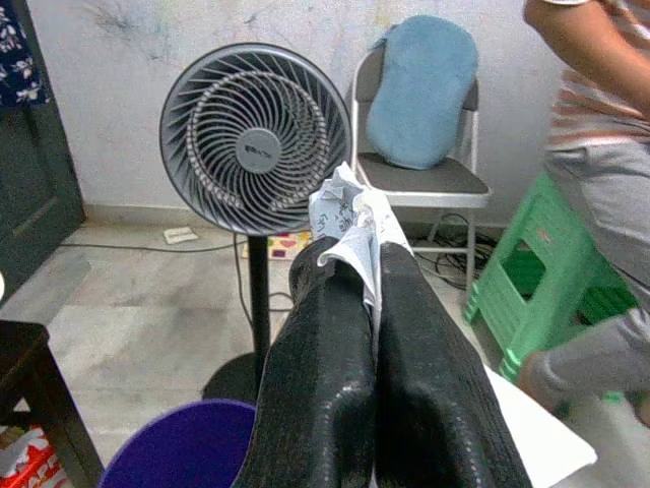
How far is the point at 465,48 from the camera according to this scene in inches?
47.22

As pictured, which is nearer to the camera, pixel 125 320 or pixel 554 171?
pixel 554 171

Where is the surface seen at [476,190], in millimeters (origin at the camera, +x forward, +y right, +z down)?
(1136, 424, -142)

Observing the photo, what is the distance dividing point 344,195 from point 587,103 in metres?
0.851

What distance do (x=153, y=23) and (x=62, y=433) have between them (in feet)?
3.692

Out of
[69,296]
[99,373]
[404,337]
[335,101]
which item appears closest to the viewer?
[404,337]

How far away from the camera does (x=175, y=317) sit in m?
1.192

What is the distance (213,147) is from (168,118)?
6.6 centimetres

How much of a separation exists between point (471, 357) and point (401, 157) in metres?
1.219

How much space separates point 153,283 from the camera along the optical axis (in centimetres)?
130.7

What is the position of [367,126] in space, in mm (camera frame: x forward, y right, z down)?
(1264, 135, -353)

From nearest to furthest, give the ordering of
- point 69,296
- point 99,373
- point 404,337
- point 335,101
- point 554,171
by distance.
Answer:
point 404,337 → point 335,101 → point 554,171 → point 99,373 → point 69,296

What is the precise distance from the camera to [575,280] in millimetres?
854

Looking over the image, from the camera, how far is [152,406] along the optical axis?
958 mm

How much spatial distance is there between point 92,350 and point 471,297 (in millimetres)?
1052

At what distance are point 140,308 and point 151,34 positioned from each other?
2.724ft

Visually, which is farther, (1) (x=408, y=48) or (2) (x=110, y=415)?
(1) (x=408, y=48)

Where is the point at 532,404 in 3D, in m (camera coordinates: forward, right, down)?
(0.089, 0.045, 0.035)

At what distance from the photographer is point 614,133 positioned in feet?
2.342

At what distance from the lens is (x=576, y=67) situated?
0.720 meters

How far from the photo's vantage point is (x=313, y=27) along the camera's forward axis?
4.157 feet

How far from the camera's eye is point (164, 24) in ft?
4.095

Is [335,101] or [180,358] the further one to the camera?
[180,358]
